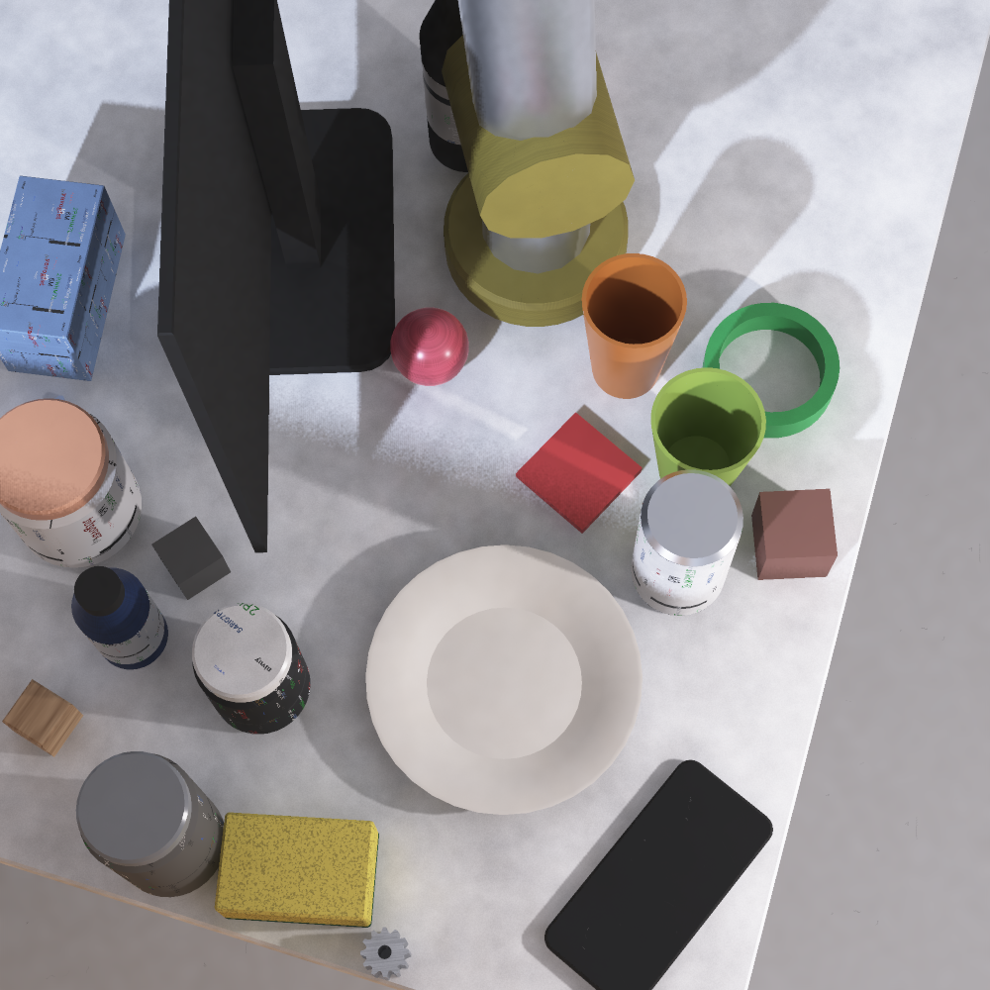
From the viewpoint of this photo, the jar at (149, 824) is 3.6 feet away.
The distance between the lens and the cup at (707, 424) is 4.3 feet.
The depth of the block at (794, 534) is 4.1 feet.
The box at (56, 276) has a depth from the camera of 4.2 feet.
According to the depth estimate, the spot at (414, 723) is 4.1 feet from the camera.
